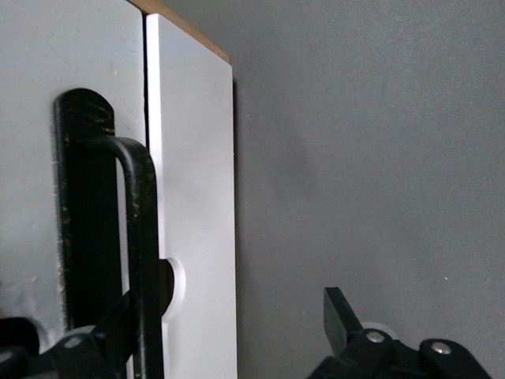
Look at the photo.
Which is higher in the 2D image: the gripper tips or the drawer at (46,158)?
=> The drawer at (46,158)
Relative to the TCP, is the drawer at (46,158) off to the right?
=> No
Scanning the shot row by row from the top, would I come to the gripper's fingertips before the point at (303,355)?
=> Yes
